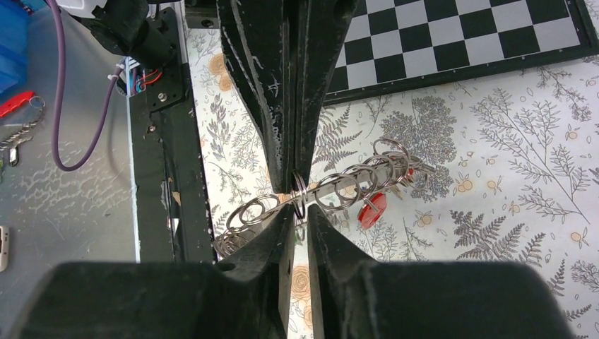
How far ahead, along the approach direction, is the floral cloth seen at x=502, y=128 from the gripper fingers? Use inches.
Roughly 7.0 inches.
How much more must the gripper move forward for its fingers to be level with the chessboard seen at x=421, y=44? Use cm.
28.3 centimeters along the approach axis.
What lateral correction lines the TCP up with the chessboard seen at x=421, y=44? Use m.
I'd say 0.148 meters right.
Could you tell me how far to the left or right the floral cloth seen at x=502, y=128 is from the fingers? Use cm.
It comes to 22.9 centimeters right.
